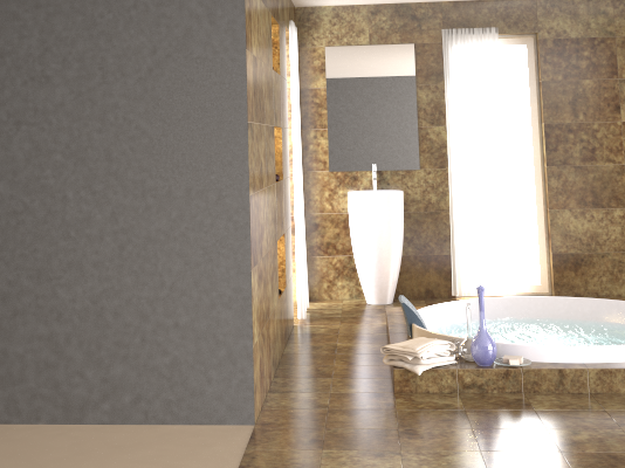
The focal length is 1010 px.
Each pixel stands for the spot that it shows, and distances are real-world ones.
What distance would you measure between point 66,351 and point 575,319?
368cm

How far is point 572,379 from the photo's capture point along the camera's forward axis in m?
5.61

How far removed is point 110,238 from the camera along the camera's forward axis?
504cm

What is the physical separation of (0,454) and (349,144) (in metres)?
4.72

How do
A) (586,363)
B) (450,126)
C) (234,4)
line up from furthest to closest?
(450,126), (586,363), (234,4)

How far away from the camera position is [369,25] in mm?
8647

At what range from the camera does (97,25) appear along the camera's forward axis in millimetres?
4952

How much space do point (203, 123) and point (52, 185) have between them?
0.82m

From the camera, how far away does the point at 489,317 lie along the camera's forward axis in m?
7.33

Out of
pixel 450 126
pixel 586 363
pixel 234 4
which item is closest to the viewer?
pixel 234 4

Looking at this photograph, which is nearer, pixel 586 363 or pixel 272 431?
pixel 272 431

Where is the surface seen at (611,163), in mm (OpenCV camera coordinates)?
(2489, -602, 8652)

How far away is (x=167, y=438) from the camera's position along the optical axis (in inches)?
193

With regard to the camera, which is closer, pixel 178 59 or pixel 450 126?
pixel 178 59

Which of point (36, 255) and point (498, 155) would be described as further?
point (498, 155)

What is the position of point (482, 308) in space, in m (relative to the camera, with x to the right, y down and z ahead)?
(0.90, 0.37, 5.67)

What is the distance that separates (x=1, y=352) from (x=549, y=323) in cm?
369

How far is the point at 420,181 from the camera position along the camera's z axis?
8.75 metres

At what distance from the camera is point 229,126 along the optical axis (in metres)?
4.96

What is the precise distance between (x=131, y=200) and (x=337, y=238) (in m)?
3.96

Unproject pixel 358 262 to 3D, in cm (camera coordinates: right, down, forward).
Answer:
(37, 21, 851)

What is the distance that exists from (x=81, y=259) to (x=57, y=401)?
685 mm

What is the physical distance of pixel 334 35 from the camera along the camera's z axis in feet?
28.4
